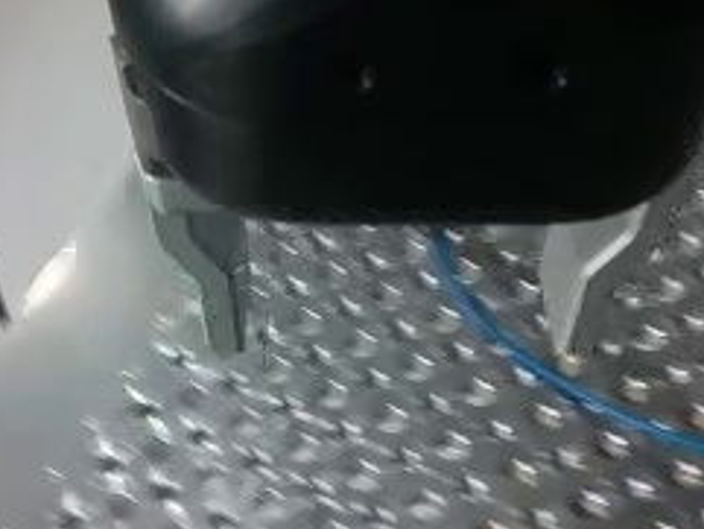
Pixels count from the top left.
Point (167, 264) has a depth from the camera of 31.0 centimeters.
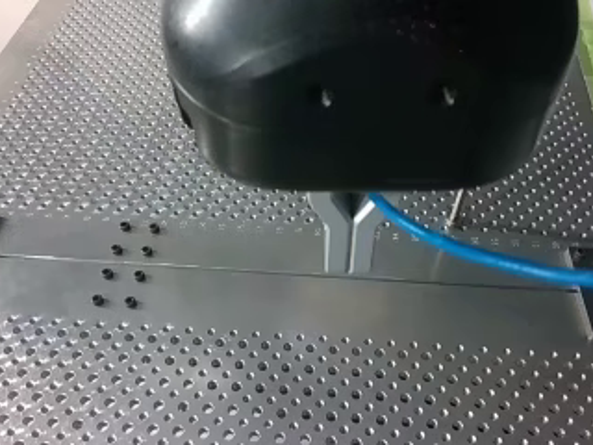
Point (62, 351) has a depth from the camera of 48.6 centimeters.
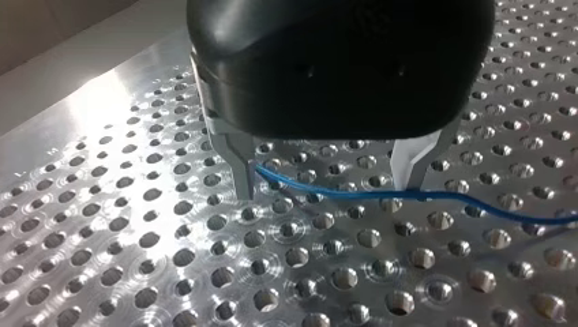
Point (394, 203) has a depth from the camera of 16.8 centimeters.
